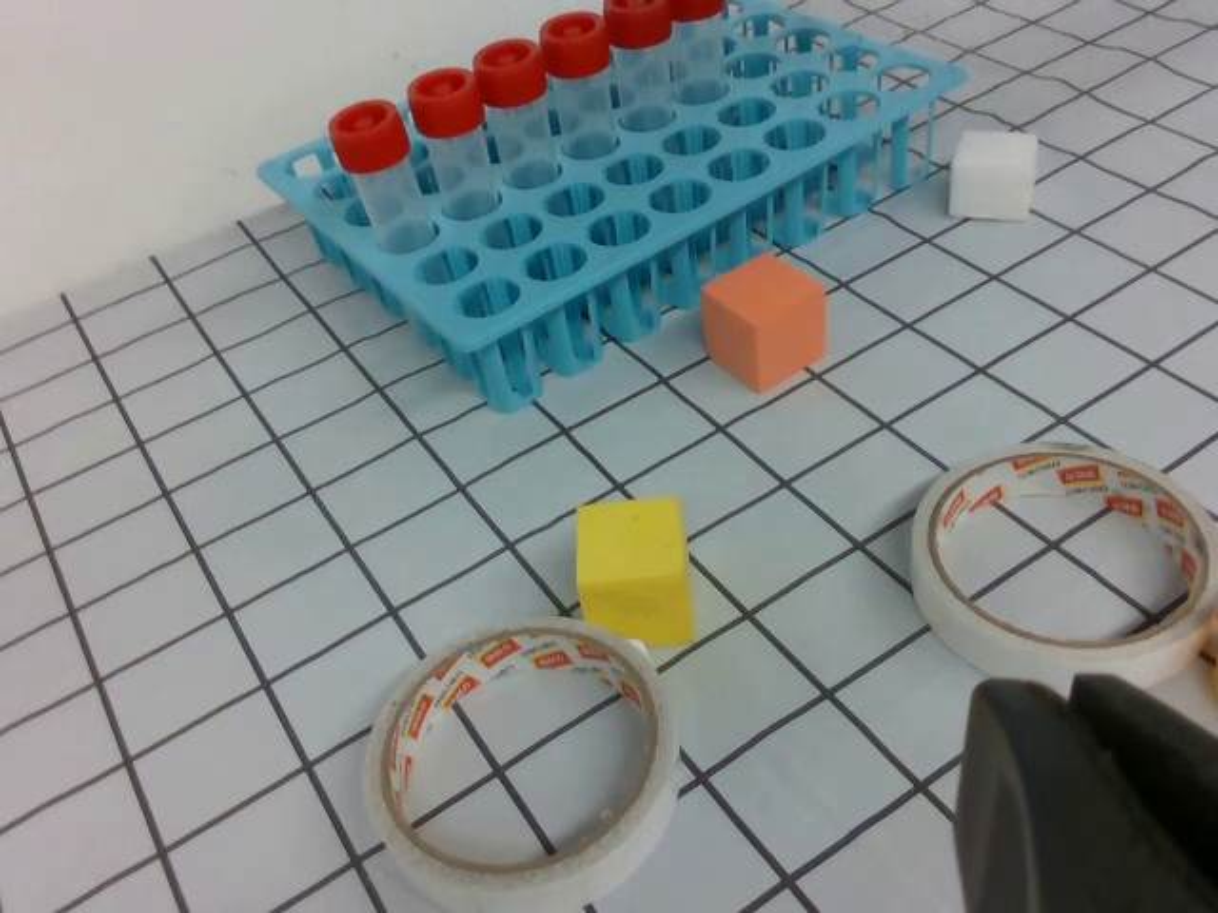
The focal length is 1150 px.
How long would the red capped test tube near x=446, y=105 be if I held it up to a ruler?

approx. 6.1 cm

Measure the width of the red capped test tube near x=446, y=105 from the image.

approx. 2.3 cm

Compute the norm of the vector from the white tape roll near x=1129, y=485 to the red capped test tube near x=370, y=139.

approx. 30.1 cm

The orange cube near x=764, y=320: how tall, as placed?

approx. 3.5 cm

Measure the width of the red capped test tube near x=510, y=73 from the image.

approx. 2.6 cm

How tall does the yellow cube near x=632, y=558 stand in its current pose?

approx. 3.6 cm

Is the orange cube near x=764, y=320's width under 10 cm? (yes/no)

yes

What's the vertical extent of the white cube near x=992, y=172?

approx. 2.8 cm

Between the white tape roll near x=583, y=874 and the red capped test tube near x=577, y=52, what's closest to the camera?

the white tape roll

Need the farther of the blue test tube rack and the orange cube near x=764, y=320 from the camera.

the blue test tube rack

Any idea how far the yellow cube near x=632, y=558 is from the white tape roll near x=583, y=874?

approx. 9.6 cm

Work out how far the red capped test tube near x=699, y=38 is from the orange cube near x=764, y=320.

approx. 16.4 cm

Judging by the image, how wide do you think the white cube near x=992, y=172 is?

approx. 3.5 cm

